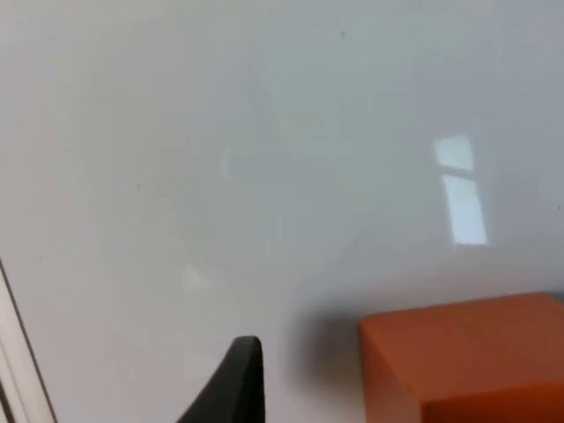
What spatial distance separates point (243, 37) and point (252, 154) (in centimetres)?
3.0

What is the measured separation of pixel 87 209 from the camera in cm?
13.9

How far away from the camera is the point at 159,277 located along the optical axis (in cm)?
14.2

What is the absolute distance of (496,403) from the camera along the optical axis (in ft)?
0.316

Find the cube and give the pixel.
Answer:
[468,362]

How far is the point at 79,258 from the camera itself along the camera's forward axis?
5.50 inches

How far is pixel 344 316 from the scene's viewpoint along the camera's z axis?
146 millimetres

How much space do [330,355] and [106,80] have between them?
92 mm

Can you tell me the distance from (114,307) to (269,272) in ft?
0.135

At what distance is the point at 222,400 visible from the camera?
0.085m

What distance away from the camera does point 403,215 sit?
0.476 ft

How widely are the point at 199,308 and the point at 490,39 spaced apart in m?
0.104

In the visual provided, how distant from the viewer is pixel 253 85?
14.0 centimetres

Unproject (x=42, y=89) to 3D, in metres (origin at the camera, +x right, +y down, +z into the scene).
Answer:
(-0.060, -0.033, 0.136)

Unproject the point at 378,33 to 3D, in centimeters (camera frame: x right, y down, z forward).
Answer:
(2.4, -4.9, 14.1)
